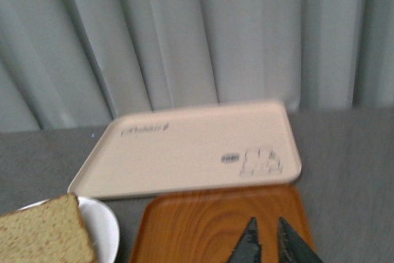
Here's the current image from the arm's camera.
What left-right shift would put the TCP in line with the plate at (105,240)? Left: 7 in
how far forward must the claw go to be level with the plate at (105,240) Around 8 in
